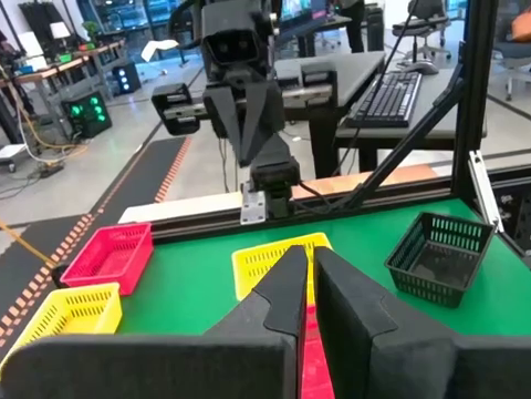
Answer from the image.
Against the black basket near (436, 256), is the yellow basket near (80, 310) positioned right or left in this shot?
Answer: left
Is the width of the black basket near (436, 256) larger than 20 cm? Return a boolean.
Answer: false
